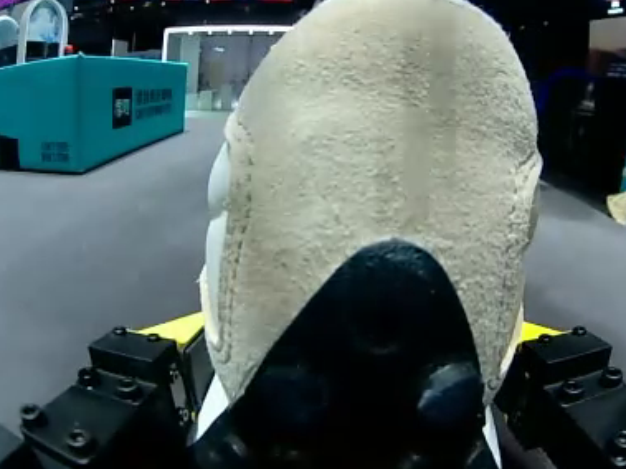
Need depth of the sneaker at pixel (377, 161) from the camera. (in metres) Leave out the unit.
0.06
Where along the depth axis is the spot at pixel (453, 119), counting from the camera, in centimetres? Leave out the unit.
6
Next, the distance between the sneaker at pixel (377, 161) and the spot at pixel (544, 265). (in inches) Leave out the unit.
8
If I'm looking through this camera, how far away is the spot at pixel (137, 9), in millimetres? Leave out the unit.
4094
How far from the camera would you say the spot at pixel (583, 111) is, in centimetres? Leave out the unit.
327
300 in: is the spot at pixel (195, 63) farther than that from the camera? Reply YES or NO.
NO
